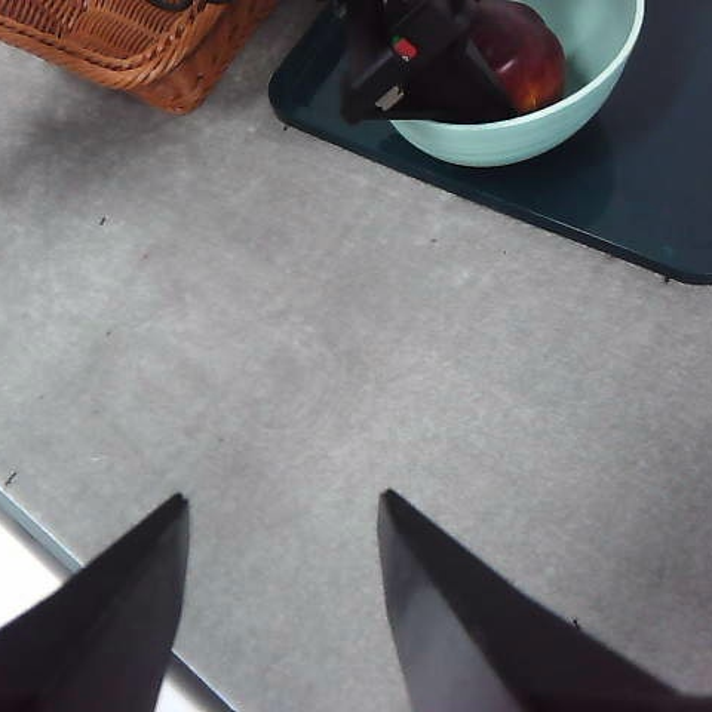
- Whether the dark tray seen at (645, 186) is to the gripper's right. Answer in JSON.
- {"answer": true}
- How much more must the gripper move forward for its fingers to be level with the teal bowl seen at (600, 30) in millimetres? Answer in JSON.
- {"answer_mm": 237}
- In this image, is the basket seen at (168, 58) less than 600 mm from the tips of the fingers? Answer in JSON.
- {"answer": true}
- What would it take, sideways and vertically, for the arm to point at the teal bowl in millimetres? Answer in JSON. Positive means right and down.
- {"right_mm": 146, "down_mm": -99}
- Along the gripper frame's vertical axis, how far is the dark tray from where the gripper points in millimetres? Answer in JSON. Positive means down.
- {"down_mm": -33}
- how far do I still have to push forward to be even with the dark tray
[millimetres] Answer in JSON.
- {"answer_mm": 210}
